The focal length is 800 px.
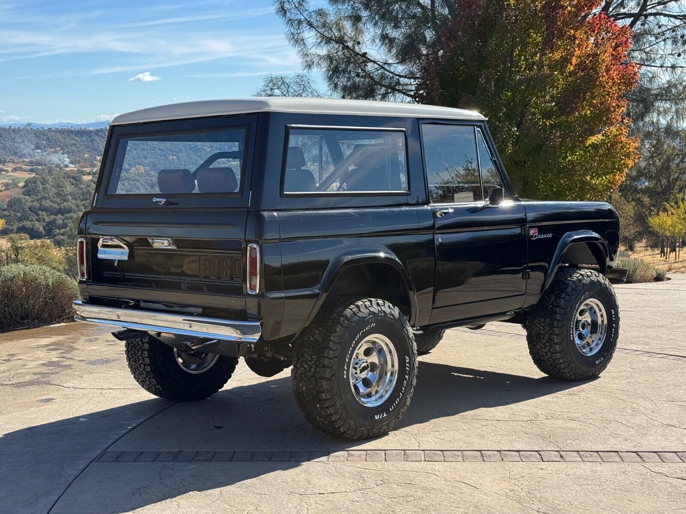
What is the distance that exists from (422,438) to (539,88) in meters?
10.1

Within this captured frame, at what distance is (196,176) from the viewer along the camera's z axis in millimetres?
5082

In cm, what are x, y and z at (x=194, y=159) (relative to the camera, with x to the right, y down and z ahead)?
(-98, -64, 523)

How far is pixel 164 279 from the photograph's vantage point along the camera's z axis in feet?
16.5

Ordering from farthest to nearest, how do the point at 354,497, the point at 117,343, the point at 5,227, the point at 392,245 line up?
1. the point at 5,227
2. the point at 117,343
3. the point at 392,245
4. the point at 354,497

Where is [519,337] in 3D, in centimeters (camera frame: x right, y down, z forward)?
(194, 88, 878)

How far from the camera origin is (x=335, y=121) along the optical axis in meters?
5.17

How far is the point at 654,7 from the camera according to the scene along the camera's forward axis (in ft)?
64.4

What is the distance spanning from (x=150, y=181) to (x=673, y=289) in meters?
10.7

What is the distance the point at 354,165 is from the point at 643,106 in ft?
52.0

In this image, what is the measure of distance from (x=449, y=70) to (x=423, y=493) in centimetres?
1183

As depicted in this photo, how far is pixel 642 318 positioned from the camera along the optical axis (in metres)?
9.91

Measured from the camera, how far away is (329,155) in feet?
16.8

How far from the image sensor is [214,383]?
630 centimetres

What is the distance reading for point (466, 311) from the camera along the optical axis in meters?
5.91

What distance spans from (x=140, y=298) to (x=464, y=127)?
8.92ft

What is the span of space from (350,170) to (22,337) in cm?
555

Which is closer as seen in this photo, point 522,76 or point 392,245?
point 392,245

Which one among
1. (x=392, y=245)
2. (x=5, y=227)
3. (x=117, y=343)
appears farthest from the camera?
(x=5, y=227)

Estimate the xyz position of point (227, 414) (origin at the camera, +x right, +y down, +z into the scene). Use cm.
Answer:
(-85, 115, 584)

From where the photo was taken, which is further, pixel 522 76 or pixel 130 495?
pixel 522 76

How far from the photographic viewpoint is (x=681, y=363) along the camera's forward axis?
23.7ft
